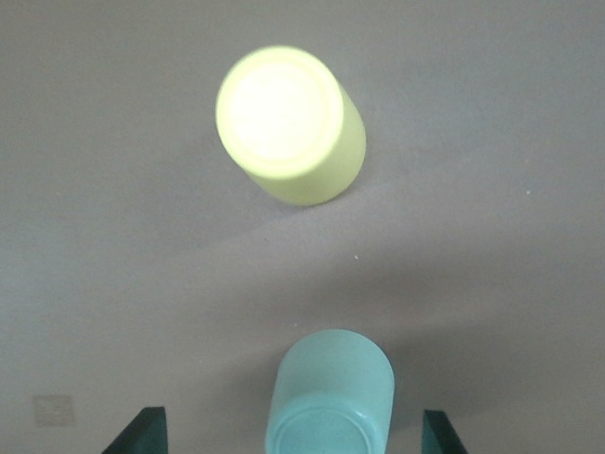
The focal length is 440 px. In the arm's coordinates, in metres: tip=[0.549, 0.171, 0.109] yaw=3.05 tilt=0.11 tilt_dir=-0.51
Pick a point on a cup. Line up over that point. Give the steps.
Cup: pixel (329, 417)
Going straight down, the gripper lands at: (315, 376)
Error right in the image ≈ 0.009 m
Error up in the image ≈ -0.013 m
Image right, in the arm's axes = (cos(yaw), sin(yaw)) = (cos(3.05), sin(3.05)) = (-0.996, 0.091)
Image up, in the arm's axes = (-sin(yaw), cos(yaw)) = (-0.091, -0.996)
Move = error right × image right + error up × image up = 0.009 × (-0.996, 0.091) + (-0.013) × (-0.091, -0.996) = (-0.008, 0.014) m
Target = tip + move = (0.549, 0.171) + (-0.008, 0.014) = (0.541, 0.185) m
Distance to move = √((-0.008)² + 0.014²) = 0.016 m
Lined up before moving (within 0.02 m)? 0.016 < 0.02, so yes
